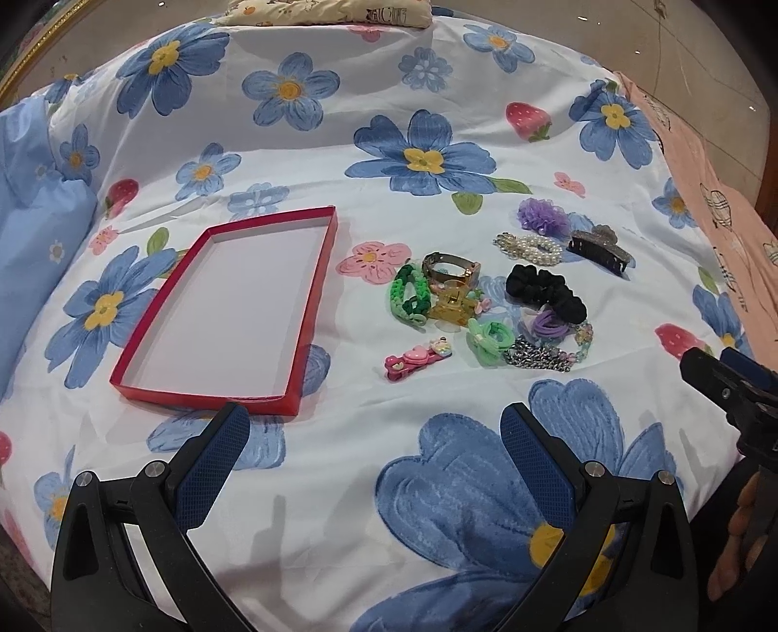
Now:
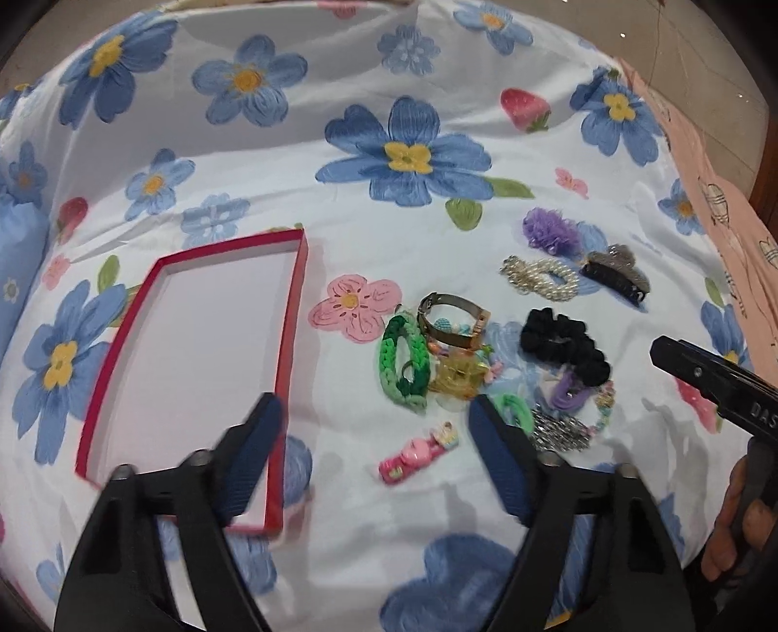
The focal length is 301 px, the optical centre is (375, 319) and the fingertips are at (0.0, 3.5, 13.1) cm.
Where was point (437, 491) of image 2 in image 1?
[432, 384]
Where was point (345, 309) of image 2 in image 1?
[366, 263]
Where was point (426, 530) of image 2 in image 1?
[422, 413]
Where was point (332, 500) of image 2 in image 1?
[343, 390]
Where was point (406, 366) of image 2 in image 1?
[411, 299]
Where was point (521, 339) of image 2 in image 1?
[507, 285]
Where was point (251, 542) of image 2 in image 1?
[268, 424]
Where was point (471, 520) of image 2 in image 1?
[461, 406]
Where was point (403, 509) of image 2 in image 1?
[402, 397]
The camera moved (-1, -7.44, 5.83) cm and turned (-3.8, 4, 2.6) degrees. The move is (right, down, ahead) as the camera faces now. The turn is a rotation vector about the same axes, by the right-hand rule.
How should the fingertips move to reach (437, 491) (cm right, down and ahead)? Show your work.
Match in image 1: (432, 384)
Lens distortion: too large to triangulate
Depth ≈ 16.1 cm
Right of the camera ≈ 3.8 cm
Down from the camera ≈ 10.6 cm
Offset = (right, down, depth) - fingertips = (3.8, 10.6, 16.1) - (0.0, 3.5, 13.1) = (3.8, 7.1, 3.0) cm
If I closed now, would that point be between the fingertips? no
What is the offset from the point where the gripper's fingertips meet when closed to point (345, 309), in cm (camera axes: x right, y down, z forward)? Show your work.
Match in image 1: (366, 263)
Lens distortion: small
Corrected for the turn = (366, 263) rotated by (3.8, -4, -2.6) degrees = (342, 243)
Disparity in y = 243 - 309 = -66 px
Pixels from centre = 243 - 319 = -76 px
Depth = (focal length × move down - pixels from centre × move ahead) / disparity = (301 × (-7.44) - (-76) × 5.83) / (-66) = (-2239.44 - (-443.08)) / (-66) = -1796.36 / (-66) = 27.2 cm
Right of the camera = (x - centre x) × depth / focal length = (345 - 375) × 27.2 / 301 = -2.7 cm
Down from the camera = (y - centre y) × depth / focal length = (309 - 319) × 27.2 / 301 = -0.9 cm
Offset = (right, down, depth) - fingertips = (-2.7, -0.9, 27.2) - (0.0, 3.5, 13.1) = (-2.7, -4.4, 14.1) cm
If I closed now, would that point be between the fingertips? no
